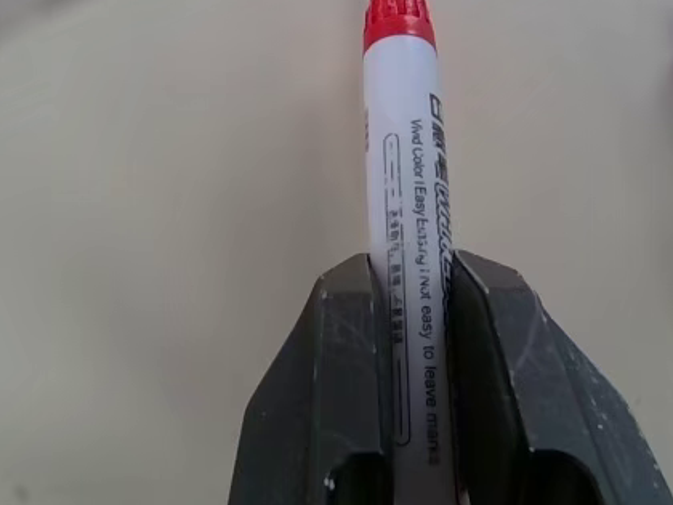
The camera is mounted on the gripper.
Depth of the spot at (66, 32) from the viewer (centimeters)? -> The camera is 15.6 centimeters from the spot at (66, 32).
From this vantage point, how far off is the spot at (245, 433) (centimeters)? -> Depth: 6.6 centimeters.
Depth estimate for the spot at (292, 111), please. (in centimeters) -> 14.0 centimeters from the camera.
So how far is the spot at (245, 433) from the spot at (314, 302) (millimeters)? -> 21 millimeters
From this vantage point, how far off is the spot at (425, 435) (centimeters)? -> Estimated at 8.2 centimeters.
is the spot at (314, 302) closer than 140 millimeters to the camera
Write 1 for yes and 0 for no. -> 1
